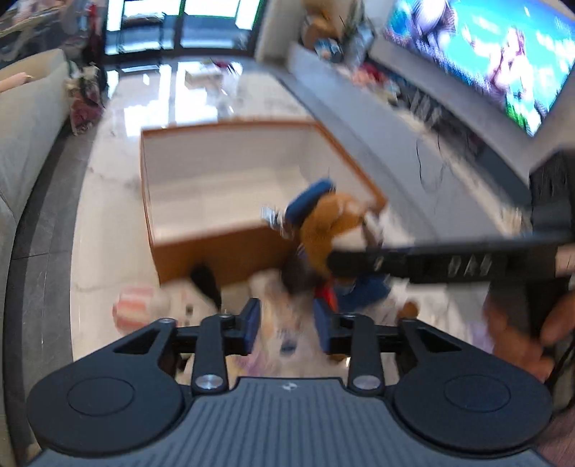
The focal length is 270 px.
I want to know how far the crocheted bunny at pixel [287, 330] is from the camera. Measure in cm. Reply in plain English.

The depth of the crocheted bunny at pixel [287, 330] is 29.6 centimetres.

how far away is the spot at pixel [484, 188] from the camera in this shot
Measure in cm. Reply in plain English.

The camera is separated from the spot at pixel [484, 188] by 106.2 centimetres.

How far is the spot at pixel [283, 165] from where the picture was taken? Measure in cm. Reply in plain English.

From the viewpoint of this photo, the spot at pixel [283, 165] is 49.6 centimetres away.

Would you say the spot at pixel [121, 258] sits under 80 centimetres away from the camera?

yes

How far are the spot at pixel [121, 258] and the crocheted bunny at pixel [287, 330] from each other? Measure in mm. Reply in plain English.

In the real scene, the spot at pixel [121, 258] and the crocheted bunny at pixel [287, 330] are separated by 240 millimetres, point to point.

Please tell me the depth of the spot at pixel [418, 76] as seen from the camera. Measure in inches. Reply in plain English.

Measured from the camera, the spot at pixel [418, 76] is 51.7 inches away.

